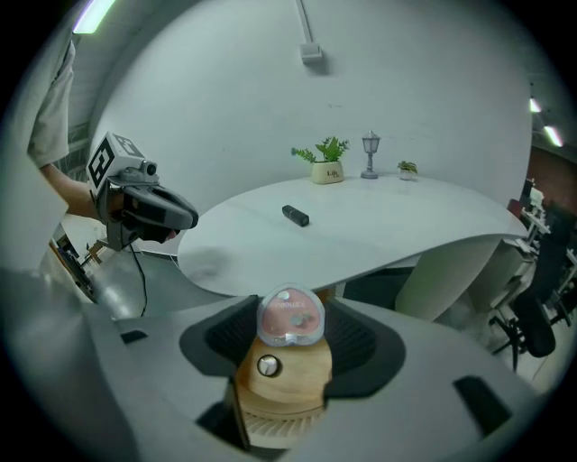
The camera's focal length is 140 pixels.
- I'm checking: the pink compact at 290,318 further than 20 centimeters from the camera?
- nope
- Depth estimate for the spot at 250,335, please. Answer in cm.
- The depth of the spot at 250,335 is 9.1 centimeters.
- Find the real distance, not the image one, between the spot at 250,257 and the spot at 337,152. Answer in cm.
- The distance from the spot at 250,257 to the spot at 337,152 is 47.1 centimeters.
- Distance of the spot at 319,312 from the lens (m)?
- The z-distance from the camera to the spot at 319,312 is 0.112 meters.
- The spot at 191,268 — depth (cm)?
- The camera is separated from the spot at 191,268 by 20.4 centimeters.
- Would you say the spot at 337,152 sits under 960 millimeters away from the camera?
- yep
